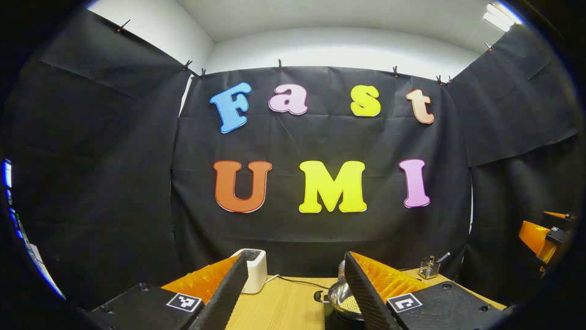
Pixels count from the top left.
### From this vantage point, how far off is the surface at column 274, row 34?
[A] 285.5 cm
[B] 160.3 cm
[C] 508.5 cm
[B]

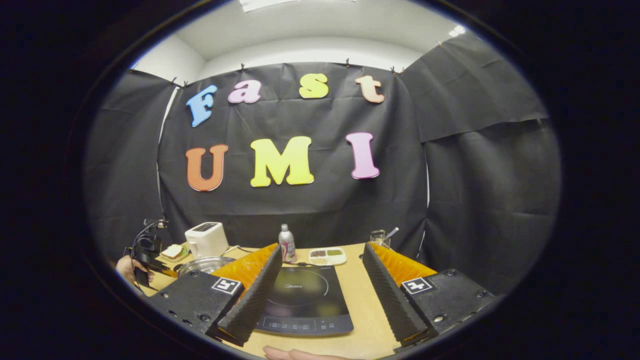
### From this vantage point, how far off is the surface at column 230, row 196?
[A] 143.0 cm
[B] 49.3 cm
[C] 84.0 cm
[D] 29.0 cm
[C]

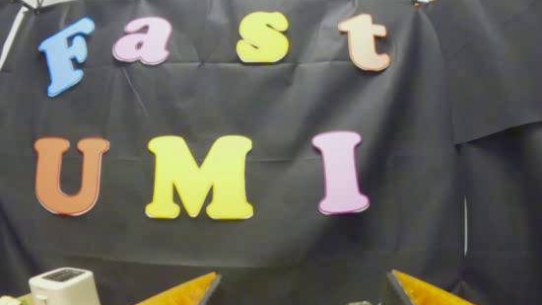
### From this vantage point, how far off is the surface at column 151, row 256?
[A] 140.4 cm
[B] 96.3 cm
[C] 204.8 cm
[B]

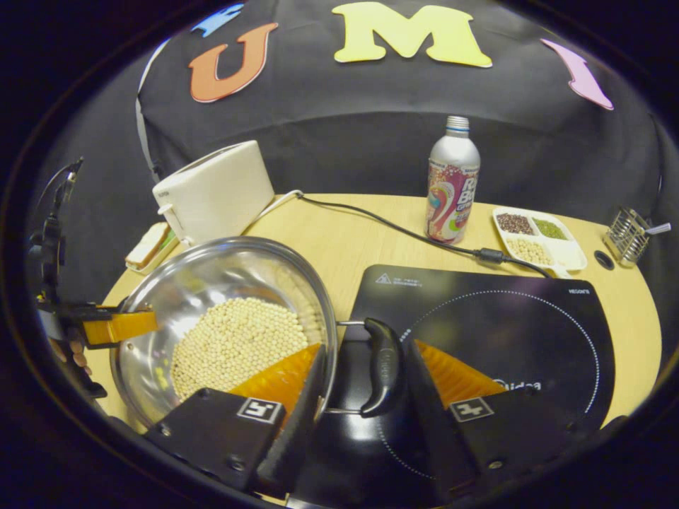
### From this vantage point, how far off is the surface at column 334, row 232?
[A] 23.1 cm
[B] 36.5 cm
[B]

